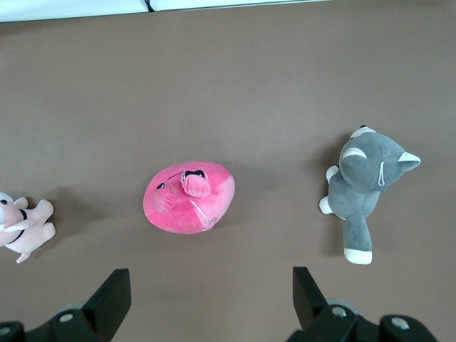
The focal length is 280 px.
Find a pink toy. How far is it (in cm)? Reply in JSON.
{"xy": [188, 197], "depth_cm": 49.2}
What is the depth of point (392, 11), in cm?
62.4
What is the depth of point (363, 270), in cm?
66.0
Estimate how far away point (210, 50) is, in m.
0.630
